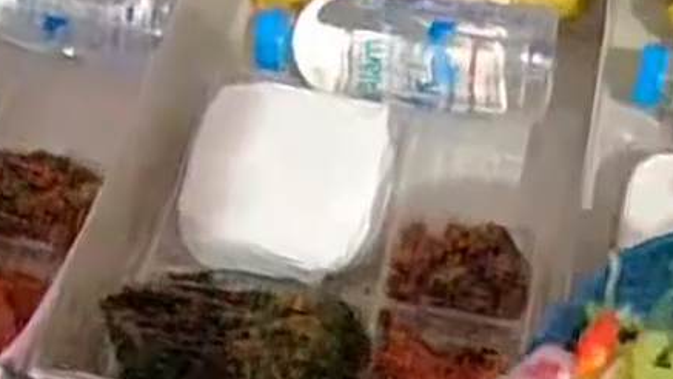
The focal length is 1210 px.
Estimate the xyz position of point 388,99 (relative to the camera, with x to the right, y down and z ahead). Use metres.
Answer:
(0.026, -0.044, 0.597)

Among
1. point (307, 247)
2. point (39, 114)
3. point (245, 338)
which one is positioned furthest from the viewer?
point (39, 114)

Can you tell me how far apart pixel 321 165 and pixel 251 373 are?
0.113m

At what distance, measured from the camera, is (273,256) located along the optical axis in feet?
1.799

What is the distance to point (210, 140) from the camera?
567 mm

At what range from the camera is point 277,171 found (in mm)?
557

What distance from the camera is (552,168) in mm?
602

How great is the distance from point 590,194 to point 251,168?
0.165 m

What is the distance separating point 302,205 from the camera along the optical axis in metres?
0.554

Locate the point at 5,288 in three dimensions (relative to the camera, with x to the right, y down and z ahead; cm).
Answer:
(-15.0, 4.5, 57.3)

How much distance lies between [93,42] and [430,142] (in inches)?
7.43

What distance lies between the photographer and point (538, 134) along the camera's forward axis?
0.601 metres

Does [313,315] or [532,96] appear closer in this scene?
[313,315]

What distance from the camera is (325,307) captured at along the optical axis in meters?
0.492

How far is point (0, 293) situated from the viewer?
1.876 feet

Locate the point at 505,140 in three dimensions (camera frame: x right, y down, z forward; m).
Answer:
(0.085, -0.024, 0.604)

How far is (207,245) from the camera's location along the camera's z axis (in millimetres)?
549

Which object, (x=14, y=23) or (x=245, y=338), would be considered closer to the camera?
(x=245, y=338)

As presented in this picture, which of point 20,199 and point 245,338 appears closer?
point 245,338

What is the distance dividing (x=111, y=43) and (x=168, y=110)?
0.300 ft

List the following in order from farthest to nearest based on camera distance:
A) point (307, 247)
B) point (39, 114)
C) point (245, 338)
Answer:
point (39, 114), point (307, 247), point (245, 338)

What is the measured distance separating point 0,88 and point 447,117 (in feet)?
0.738
